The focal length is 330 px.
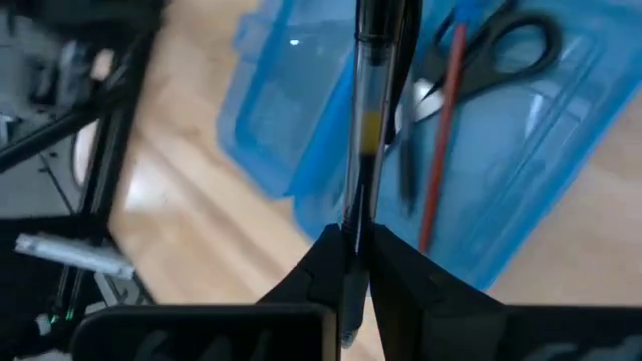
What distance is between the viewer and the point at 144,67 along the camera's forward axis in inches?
17.22

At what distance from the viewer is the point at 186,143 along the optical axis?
1.258 ft

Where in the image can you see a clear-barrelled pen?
(369, 110)

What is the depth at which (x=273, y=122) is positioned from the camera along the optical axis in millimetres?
300

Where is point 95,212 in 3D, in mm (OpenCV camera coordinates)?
(-352, 46, 500)

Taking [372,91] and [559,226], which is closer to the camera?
[372,91]

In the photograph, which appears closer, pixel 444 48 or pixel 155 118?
pixel 444 48

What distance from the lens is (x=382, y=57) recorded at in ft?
0.232

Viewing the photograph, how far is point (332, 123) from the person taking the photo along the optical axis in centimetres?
22.9

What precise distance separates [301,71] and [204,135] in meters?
0.147

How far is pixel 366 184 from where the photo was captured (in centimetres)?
8.5

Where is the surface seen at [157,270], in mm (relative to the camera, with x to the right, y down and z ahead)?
(-215, 115, 423)

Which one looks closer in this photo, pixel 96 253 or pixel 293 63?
pixel 293 63

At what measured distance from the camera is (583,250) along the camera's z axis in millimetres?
171

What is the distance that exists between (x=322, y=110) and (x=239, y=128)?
0.308ft

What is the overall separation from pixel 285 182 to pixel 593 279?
0.220 m

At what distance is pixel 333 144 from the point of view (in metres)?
0.236

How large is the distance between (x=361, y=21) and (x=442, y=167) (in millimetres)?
161
